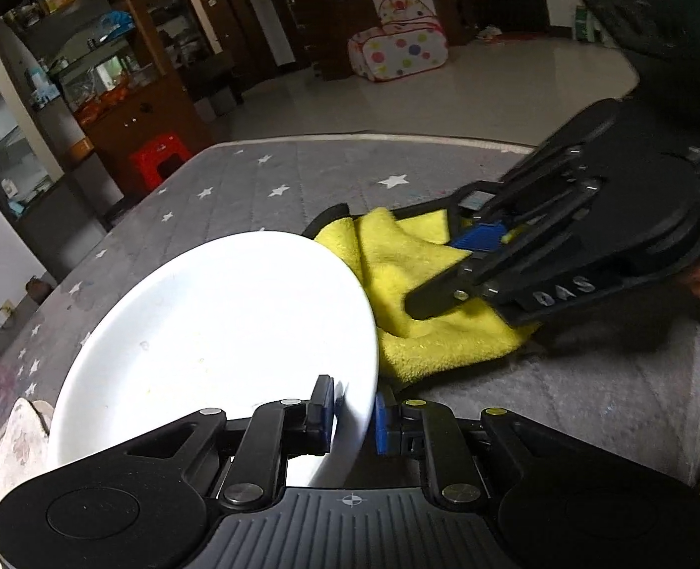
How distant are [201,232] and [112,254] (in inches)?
6.88

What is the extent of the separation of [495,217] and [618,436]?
120mm

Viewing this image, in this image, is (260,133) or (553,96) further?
(260,133)

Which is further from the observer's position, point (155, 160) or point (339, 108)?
point (339, 108)

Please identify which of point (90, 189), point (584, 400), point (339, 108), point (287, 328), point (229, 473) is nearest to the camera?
point (229, 473)

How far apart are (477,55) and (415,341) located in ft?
12.04

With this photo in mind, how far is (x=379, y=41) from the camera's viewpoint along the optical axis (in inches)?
99.67

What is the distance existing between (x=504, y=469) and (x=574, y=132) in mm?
160

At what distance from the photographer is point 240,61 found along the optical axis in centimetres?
395.4

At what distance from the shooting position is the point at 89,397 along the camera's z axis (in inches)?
7.36

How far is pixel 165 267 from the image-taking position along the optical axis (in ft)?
0.78

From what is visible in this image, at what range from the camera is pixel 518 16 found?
9.941ft

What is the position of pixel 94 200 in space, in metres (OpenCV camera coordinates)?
(-1.495, -0.501, 1.752)

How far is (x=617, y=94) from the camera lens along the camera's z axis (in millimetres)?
1761

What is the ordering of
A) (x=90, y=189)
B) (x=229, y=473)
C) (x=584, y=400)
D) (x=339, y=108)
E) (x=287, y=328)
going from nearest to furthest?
(x=229, y=473) → (x=584, y=400) → (x=287, y=328) → (x=90, y=189) → (x=339, y=108)

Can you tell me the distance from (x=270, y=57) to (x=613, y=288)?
5114 millimetres

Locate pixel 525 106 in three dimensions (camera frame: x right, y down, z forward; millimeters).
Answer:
(1034, -1061, 1841)

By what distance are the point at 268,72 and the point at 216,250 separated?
4887 millimetres

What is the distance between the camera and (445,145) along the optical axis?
341 millimetres

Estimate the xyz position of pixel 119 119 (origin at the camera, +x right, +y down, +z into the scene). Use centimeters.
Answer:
(-138.6, -100.7, 175.9)

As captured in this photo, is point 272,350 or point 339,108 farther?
point 339,108

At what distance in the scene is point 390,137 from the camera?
386 millimetres

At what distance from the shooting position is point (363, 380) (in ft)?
0.43
